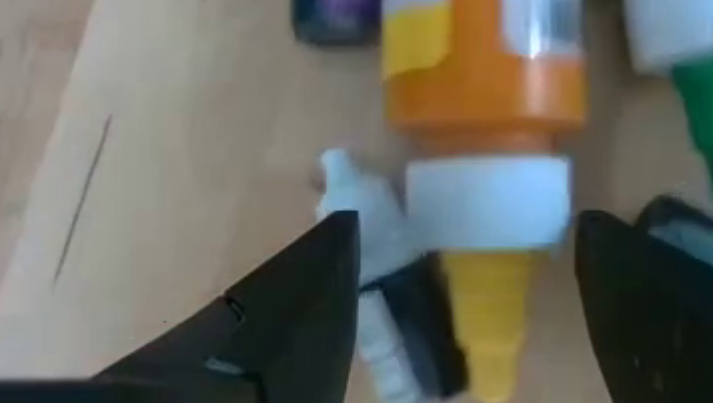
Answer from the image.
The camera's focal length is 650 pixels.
**Question:** From the camera's point of view, is the spot at pixel 313,325 or the spot at pixel 389,77 farther away?
**Answer:** The spot at pixel 389,77.

**Question:** How far does the spot at pixel 645,69 lie from the point of view of this shot (cm)? Round it.
**Answer:** 11 cm.

**Question:** Has the spot at pixel 611,167 got more than 5 cm of space between it and the camera?
**Answer:** Yep.

**Question:** Is the gap between the camera and the spot at pixel 331,235 smaller than 20 cm?
**Answer:** Yep.

